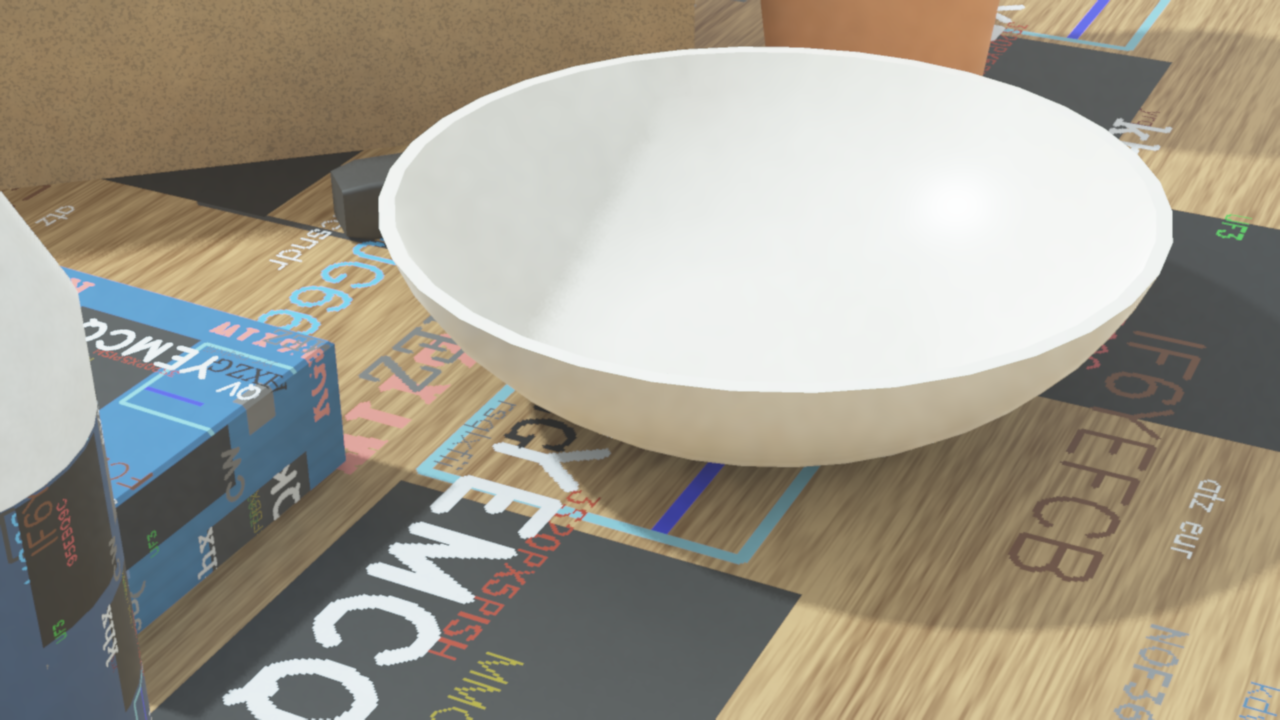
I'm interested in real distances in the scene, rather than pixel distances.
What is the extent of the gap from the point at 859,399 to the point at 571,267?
11.6cm

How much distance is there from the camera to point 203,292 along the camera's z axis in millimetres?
431

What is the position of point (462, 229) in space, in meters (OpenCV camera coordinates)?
(-0.037, -0.027, 0.405)

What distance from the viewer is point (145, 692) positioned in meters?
0.257

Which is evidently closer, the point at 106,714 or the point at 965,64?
the point at 106,714

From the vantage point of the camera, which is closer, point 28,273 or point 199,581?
point 28,273

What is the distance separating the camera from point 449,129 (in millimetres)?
411

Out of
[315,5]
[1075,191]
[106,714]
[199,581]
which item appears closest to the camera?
[106,714]

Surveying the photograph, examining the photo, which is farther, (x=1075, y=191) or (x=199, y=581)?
(x=1075, y=191)

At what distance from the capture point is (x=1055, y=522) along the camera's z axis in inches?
13.92

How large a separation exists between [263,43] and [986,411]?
22.3cm

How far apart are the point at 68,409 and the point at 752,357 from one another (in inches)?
7.66

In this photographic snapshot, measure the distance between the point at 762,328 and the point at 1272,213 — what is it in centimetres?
13.8

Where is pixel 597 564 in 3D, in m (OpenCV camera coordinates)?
(-0.007, 0.036, 0.343)

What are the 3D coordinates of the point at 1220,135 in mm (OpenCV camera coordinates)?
(149, -57, 501)

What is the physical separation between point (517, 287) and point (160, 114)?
12.5cm

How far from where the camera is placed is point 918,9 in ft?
1.612

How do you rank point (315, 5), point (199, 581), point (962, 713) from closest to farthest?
point (962, 713), point (199, 581), point (315, 5)

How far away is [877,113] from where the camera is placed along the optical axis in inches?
17.40

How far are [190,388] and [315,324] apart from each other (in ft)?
0.253

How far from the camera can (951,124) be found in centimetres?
43.4

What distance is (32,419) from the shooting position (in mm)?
217

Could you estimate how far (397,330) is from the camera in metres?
0.416
